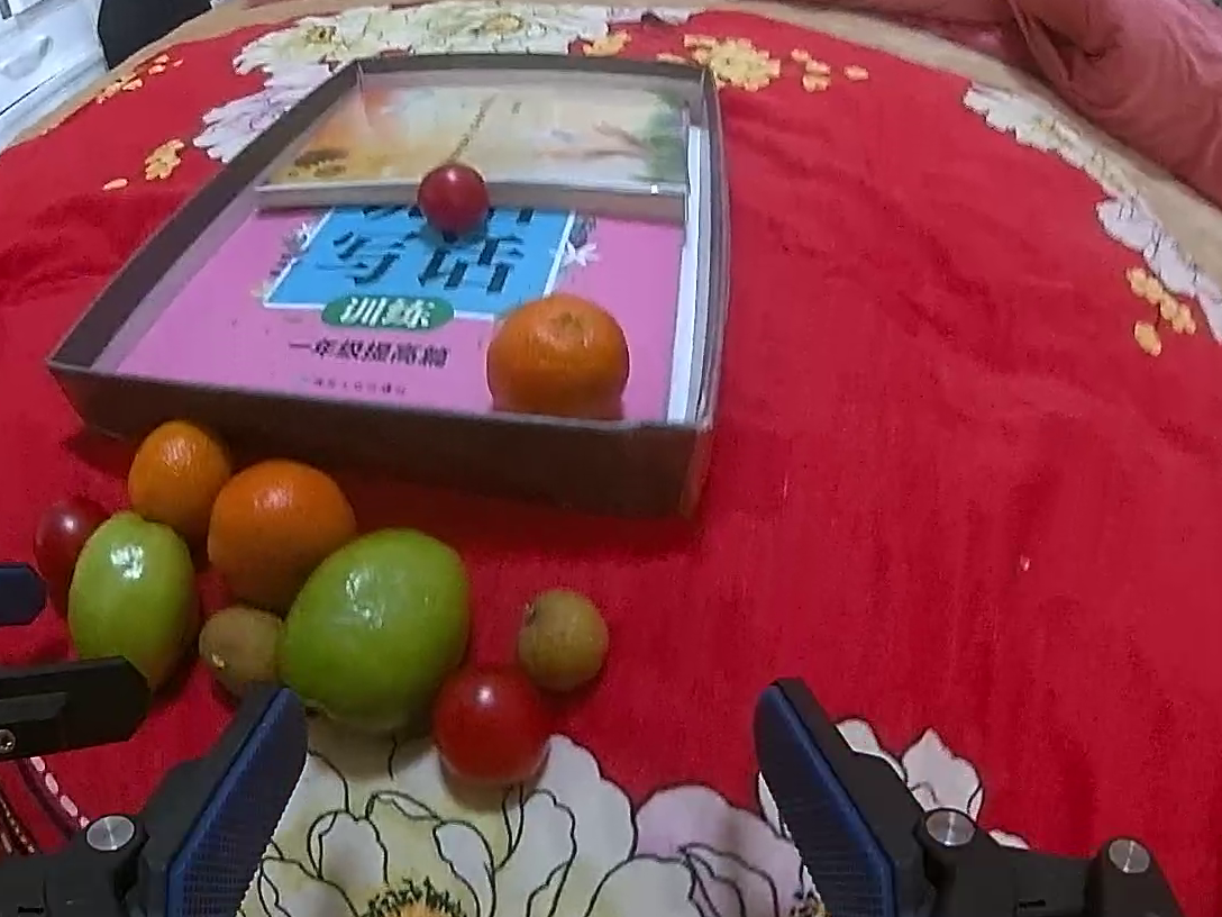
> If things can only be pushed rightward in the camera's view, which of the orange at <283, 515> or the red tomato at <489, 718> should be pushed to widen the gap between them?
the red tomato
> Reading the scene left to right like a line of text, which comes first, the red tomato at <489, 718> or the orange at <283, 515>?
the orange
